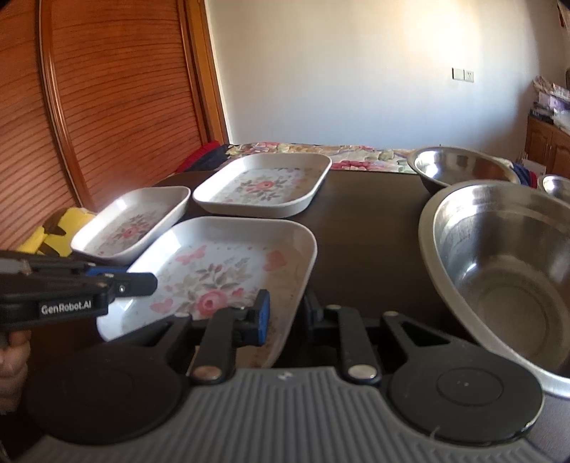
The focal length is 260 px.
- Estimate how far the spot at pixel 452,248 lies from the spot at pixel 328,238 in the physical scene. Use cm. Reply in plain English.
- The Euclidean distance from the spot at pixel 328,238 to the spot at pixel 452,248 measures 10 cm.
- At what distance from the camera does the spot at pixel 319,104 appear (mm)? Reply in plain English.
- Looking through the camera, the spot at pixel 319,104 is about 1799 mm away.
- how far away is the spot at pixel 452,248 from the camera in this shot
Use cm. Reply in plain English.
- From the viewpoint of this photo, the spot at pixel 452,248 is 14 cm away.
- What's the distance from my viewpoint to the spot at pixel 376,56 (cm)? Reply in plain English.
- The distance from the camera to the spot at pixel 376,56 is 144 cm.
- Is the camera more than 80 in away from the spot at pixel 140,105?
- nope
